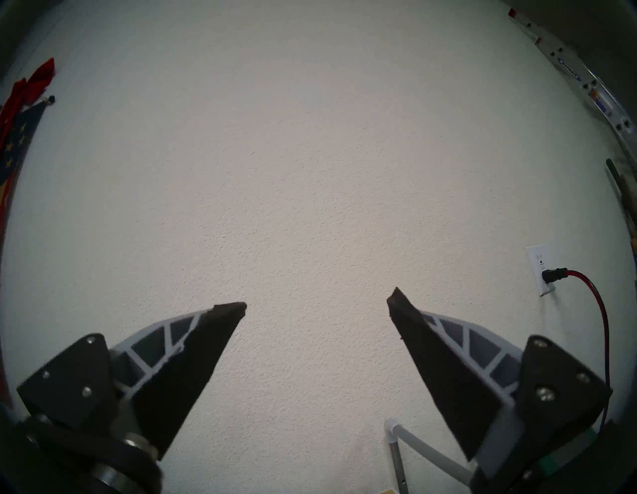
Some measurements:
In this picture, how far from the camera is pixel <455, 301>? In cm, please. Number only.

41

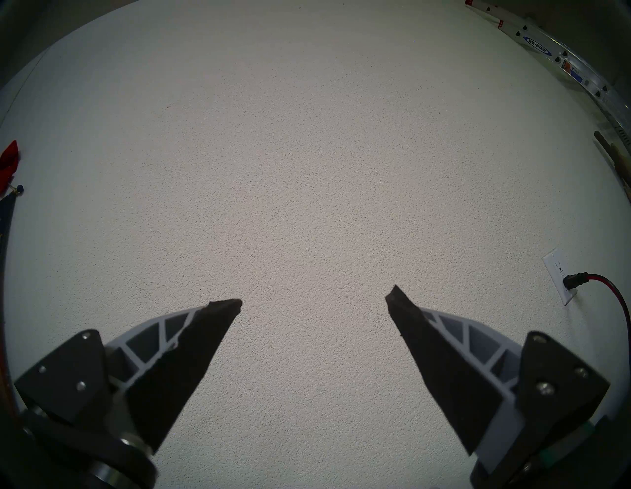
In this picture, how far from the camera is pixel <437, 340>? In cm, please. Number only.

7

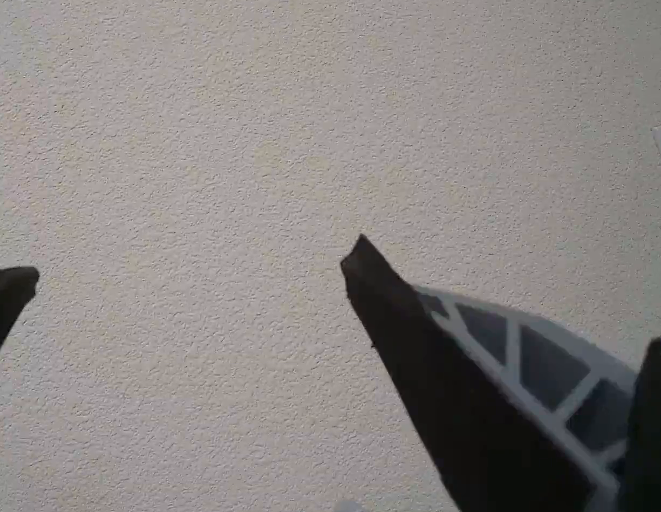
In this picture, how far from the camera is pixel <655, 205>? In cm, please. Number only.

54

